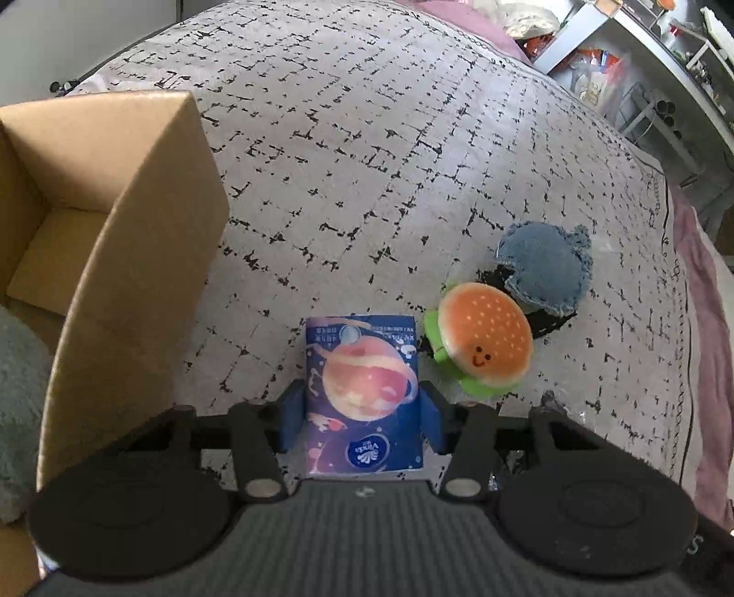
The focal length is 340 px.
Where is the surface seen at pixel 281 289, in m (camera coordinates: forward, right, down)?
(0.175, -0.043, -0.009)

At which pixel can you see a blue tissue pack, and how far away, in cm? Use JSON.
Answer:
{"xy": [363, 381], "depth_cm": 13.3}

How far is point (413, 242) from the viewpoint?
0.200 meters

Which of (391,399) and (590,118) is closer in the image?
(391,399)

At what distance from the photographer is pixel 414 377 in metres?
0.138

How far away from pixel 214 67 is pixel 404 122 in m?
0.188

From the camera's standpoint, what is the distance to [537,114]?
333mm

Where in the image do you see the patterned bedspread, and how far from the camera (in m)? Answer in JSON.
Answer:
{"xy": [367, 161], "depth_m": 0.223}

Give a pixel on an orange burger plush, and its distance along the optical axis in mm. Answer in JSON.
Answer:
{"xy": [482, 340], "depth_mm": 149}

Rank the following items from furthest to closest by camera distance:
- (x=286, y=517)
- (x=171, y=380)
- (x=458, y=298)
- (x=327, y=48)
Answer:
(x=327, y=48), (x=458, y=298), (x=171, y=380), (x=286, y=517)

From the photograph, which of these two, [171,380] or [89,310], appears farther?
[171,380]

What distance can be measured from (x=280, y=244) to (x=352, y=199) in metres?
0.054

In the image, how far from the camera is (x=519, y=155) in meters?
0.268

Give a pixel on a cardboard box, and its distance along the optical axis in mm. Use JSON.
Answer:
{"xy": [129, 257], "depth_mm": 81}

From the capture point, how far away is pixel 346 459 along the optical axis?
12.4cm

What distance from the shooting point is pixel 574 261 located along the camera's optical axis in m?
0.164

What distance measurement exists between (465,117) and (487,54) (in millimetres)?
238

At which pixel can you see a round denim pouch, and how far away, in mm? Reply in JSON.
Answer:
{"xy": [544, 271], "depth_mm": 165}

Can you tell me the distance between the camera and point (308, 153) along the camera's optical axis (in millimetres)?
217

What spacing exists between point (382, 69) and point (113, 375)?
0.351m

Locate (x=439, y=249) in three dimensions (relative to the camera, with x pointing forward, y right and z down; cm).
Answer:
(20.1, 4.5, -3.5)

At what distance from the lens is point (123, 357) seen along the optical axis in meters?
0.086

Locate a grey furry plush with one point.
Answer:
[19,391]
